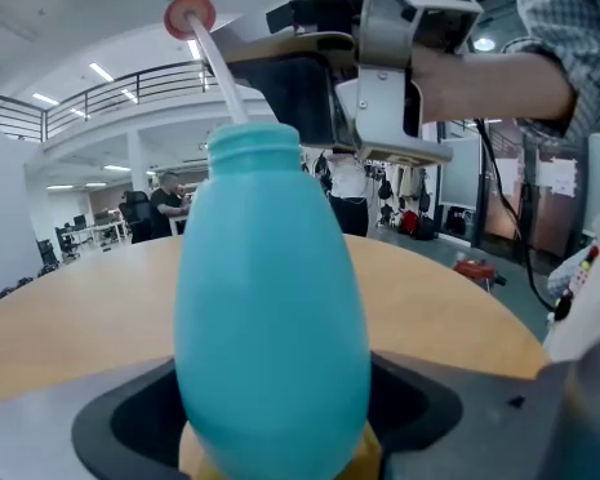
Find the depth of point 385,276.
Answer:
28.5 centimeters
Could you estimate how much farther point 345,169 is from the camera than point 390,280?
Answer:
104.2 centimeters
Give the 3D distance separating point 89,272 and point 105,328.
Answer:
31.1 centimeters
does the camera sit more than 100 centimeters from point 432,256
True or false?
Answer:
true
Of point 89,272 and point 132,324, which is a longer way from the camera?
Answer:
point 89,272
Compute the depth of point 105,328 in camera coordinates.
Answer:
14.1 centimeters
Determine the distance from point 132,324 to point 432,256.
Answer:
300.5 centimeters
